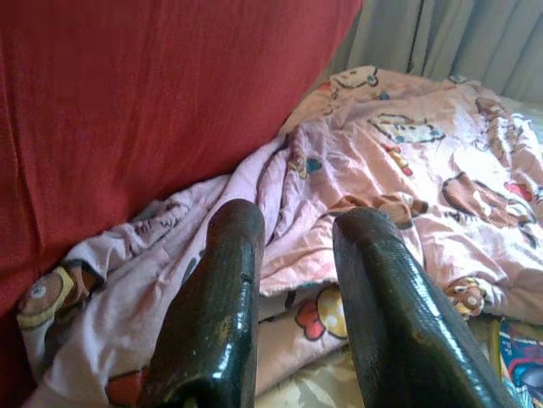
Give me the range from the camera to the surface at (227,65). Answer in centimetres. Approx. 38.4 cm.
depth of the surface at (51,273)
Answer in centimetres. Approx. 35.5 cm.
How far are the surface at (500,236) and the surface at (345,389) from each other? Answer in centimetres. Approx. 33.0 cm.
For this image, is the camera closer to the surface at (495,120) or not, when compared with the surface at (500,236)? No.
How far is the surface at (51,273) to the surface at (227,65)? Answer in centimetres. Approx. 29.4 cm.
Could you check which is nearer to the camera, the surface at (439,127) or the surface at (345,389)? The surface at (345,389).
